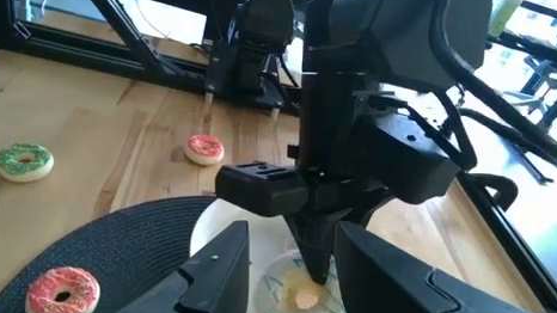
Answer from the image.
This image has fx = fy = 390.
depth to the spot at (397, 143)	24.0 centimetres.
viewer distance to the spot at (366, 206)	28.4 centimetres.
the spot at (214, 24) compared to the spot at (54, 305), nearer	The spot at (54, 305).
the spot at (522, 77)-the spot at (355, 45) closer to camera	The spot at (355, 45).
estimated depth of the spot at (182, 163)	47.1 centimetres.
